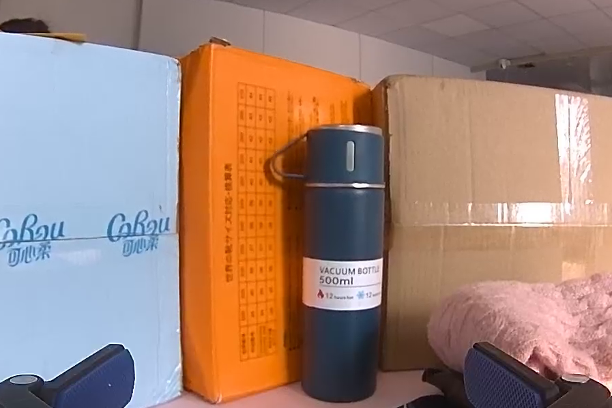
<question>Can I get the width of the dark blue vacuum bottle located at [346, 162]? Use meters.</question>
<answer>About 0.062m, judging by the image.</answer>
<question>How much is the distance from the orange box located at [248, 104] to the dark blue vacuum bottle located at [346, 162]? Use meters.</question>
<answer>It's about 0.092m.</answer>
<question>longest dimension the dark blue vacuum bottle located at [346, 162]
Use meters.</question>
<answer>My estimate is 0.218m.</answer>
